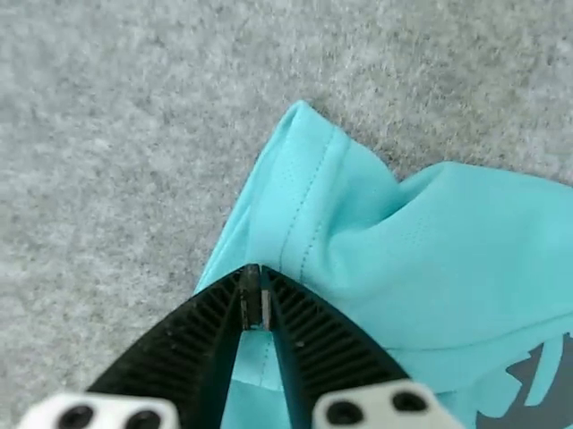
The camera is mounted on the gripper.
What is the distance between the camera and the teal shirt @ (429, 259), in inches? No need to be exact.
roughly 5 inches

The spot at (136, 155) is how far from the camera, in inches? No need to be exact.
roughly 5 inches

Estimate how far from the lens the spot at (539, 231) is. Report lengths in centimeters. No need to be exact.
roughly 13 centimeters

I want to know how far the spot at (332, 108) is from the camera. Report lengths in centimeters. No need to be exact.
roughly 14 centimeters

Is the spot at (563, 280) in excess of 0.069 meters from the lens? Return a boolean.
true

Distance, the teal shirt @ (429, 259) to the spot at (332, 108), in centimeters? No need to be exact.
roughly 6 centimeters

